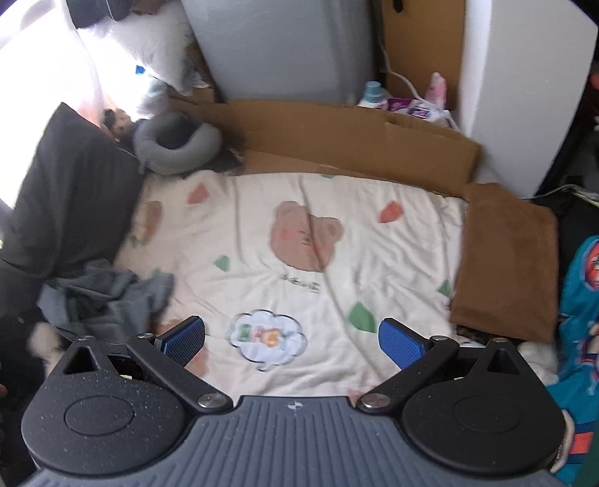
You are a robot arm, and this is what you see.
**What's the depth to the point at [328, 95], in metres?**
0.679

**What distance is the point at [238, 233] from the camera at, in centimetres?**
77.6

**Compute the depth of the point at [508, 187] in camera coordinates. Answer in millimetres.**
567

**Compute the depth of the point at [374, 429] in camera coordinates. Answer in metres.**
0.051

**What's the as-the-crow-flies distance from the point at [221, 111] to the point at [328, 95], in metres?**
0.381

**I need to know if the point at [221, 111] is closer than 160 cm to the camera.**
Yes

